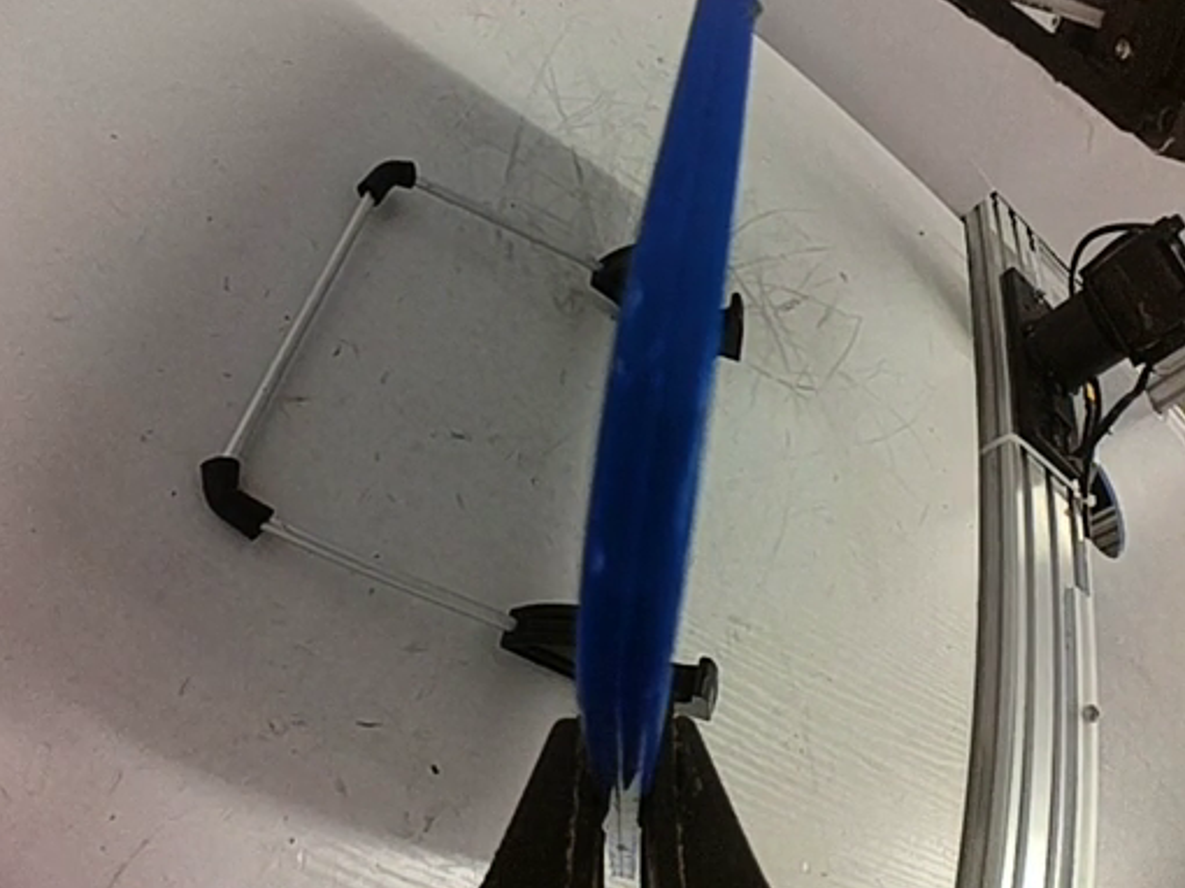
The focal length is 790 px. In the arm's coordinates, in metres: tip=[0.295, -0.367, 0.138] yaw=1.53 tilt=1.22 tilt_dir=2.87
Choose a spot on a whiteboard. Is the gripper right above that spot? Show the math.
Whiteboard: at (656, 426)
Spot straight below the gripper: (364, 807)
Error right in the picture ≈ -0.030 m, ignoring height (the point only appears right of the landing spot because of the viewpoint)
Error up in the picture ≈ 0.010 m
Picture right, in the arm's axes = (cos(yaw), sin(yaw)) = (cos(1.53), sin(1.53)) = (0.041, 0.999)
Picture up, in the arm's axes = (-sin(yaw), cos(yaw)) = (-0.999, 0.041)
Move = error right × picture right + error up × picture up = -0.030 × (0.041, 0.999) + 0.010 × (-0.999, 0.041) = (-0.011, -0.030) m
New position = tip + move = (0.295, -0.367) + (-0.011, -0.030) = (0.284, -0.397) m
Distance to move = √((-0.011)² + (-0.030)²) = 0.032 m
Lined up (within 0.02 m)? 0.032 ≥ 0.02, so no
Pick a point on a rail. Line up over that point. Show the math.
Rail: at (1023, 566)
Spot straight below the gripper: (364, 807)
Error right in the picture ≈ 0.346 m
Error up in the picture ≈ 0.145 m
Picture right, in the arm's axes = (cos(yaw), sin(yaw)) = (cos(1.53), sin(1.53)) = (0.041, 0.999)
Picture up, in the arm's axes = (-sin(yaw), cos(yaw)) = (-0.999, 0.041)
Move = error right × picture right + error up × picture up = 0.346 × (0.041, 0.999) + 0.145 × (-0.999, 0.041) = (-0.131, 0.352) m
New position = tip + move = (0.295, -0.367) + (-0.131, 0.352) = (0.164, -0.015) m
Distance to move = √((-0.131)² + 0.352²) = 0.376 m
Lined up already (within 0.02 m)? 0.376 ≥ 0.02, so no
